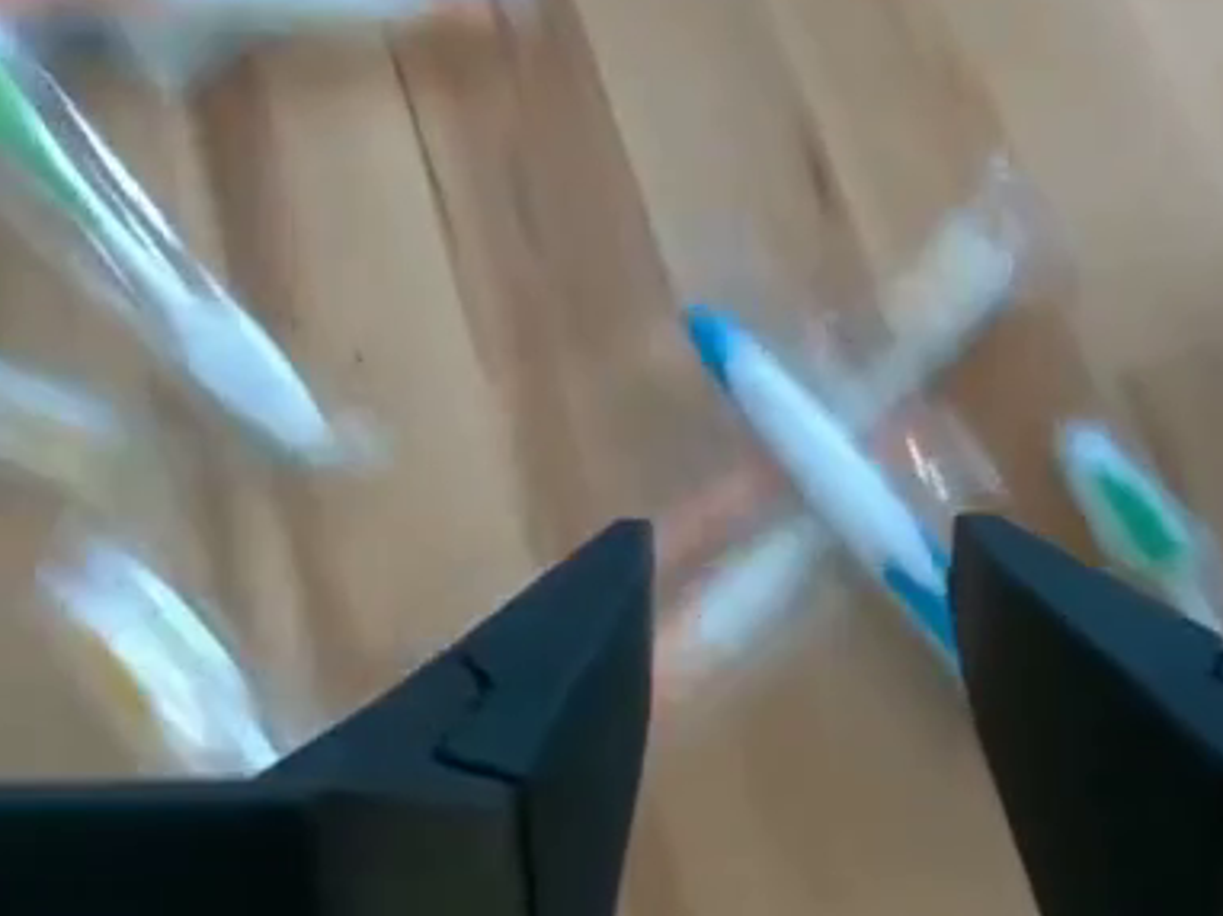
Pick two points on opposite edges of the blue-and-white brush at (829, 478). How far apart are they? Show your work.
True size ~ 1.7 cm
Endpoints: (803, 502), (865, 447)
Apparent size = sqrt((865 - 803)**2 + (502 - 447)**2) = 83 px
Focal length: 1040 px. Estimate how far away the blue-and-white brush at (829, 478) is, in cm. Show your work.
Depth = focal length * true size / apparent size = 1040 * 1.7 / 83 = 21.3 cm
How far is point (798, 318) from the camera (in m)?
0.23
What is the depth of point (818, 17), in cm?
25.0
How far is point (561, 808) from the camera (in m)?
0.07
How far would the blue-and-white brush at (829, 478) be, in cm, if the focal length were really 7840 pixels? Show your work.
Depth = focal length * true size / apparent size = 7840 * 1.7 / 83 = 160.6 cm
